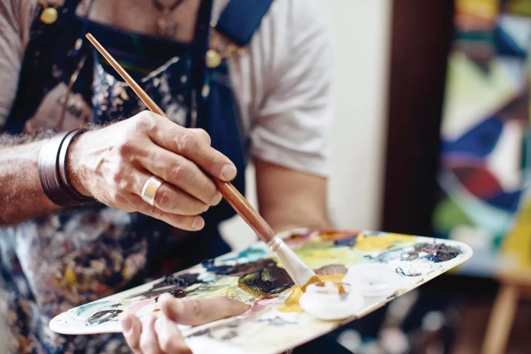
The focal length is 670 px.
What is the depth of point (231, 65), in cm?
76.1
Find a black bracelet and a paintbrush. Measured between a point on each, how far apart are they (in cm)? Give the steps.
Black bracelet: pixel (54, 173), depth ≈ 58.2 cm
Paintbrush: pixel (230, 192), depth ≈ 56.3 cm
Difference across the image ≈ 15.5 cm
Depth difference = 58.2 − 56.3 = 1.9 cm
Distance = √(difference across the image² + depth difference²) = √(15.5² + 1.9²) = 15.6 cm
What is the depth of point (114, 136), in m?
0.557
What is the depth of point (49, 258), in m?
0.691
